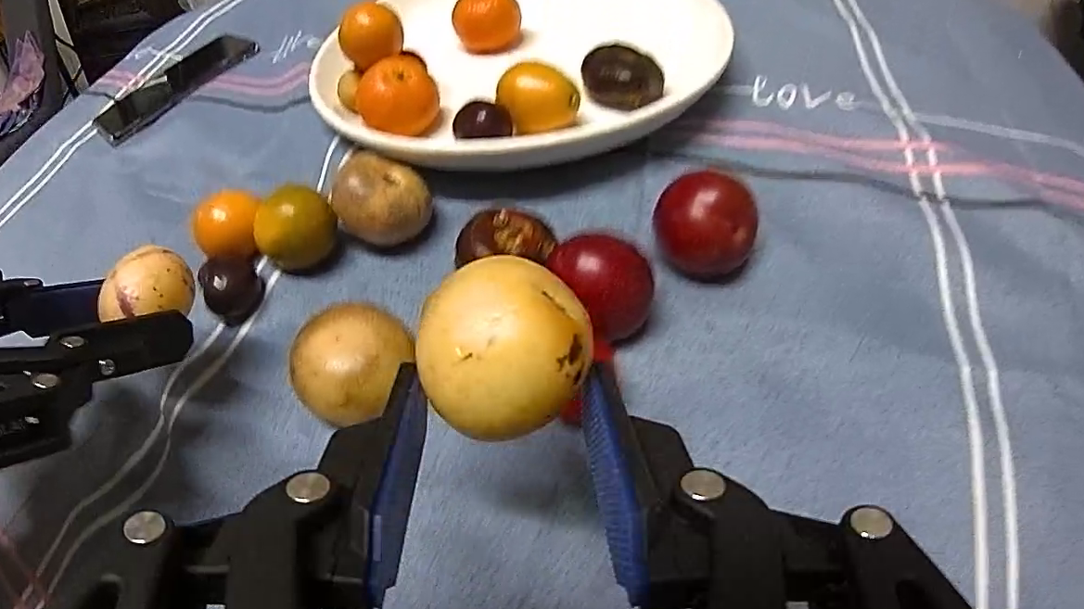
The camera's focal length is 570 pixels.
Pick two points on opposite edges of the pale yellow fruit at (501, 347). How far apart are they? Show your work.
True span ~ 3.4 cm
Opposite edges: (436, 412), (565, 284)
Span in pixels = sqrt((565 - 436)**2 + (412 - 284)**2) = 182 px
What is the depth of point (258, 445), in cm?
18.6
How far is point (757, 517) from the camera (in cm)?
6.6
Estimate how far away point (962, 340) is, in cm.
16.8
